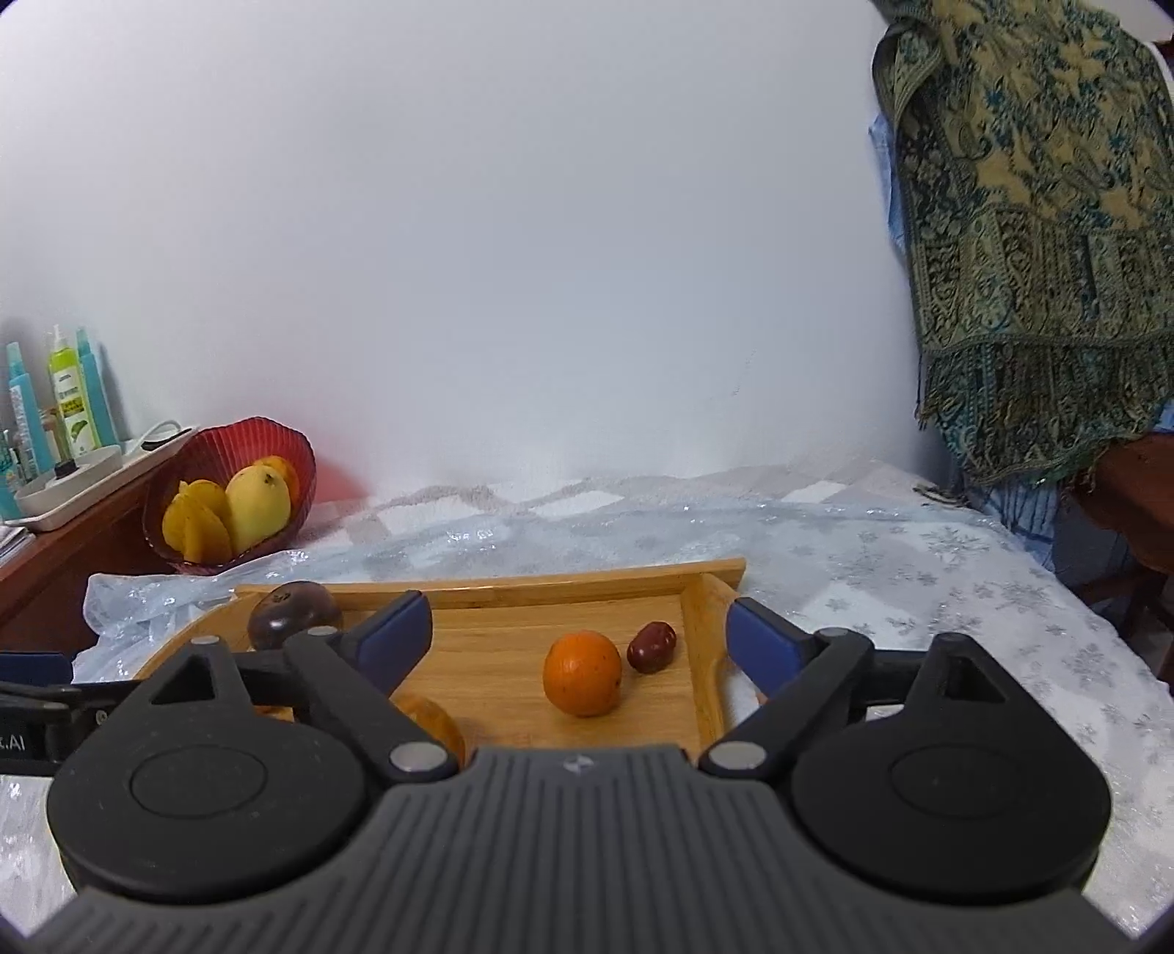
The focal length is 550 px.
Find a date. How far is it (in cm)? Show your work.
Position in the image: (652, 646)
Endpoints: (636, 671), (671, 625)
Span in pixels = sqrt((671 - 636)^2 + (671 - 625)^2) = 58 px
Physical span ≈ 3.0 cm
Distance = focal length * physical span / span in pixels = 550 * 3.0 / 58 = 28.4 cm
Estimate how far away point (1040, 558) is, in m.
0.455
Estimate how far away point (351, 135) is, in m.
0.506
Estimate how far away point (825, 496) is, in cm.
47.9
